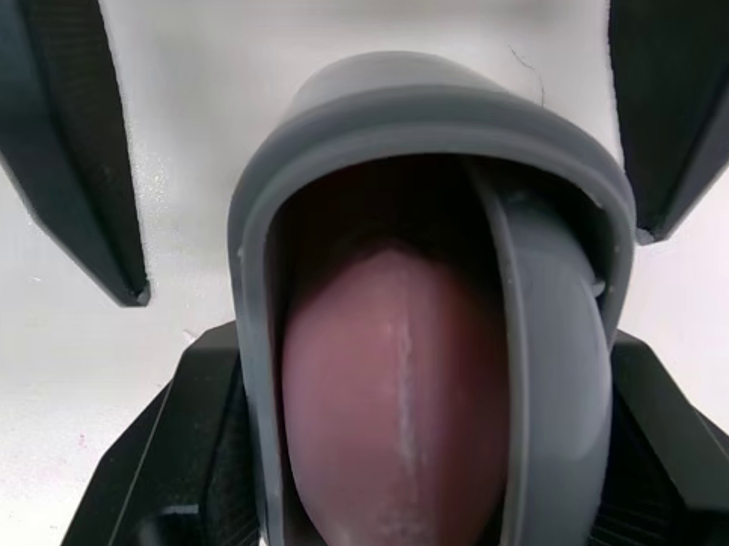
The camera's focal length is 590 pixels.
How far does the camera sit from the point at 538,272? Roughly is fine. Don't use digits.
Fifty-six millimetres.
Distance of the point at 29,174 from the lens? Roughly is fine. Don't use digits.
Sixty-nine millimetres.
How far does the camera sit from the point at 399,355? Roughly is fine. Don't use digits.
Fifty-five millimetres.
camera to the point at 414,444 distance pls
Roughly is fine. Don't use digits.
Fifty-five millimetres.
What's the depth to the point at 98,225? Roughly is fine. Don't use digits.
Seventy-three millimetres.
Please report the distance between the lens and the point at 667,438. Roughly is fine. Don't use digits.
Sixty-two millimetres.
